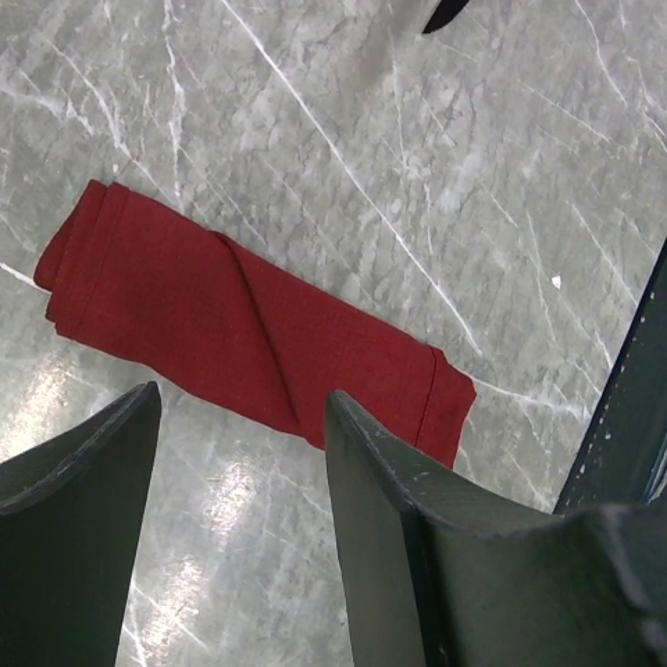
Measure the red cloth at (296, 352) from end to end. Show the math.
Real size ≈ 26.0 cm
Edges: (50, 241), (460, 426)
Size in the image = √((460 − 50)² + (426 − 241)²) = 450 px
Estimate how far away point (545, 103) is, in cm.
38.4
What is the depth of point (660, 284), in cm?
40.5
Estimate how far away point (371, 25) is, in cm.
35.0
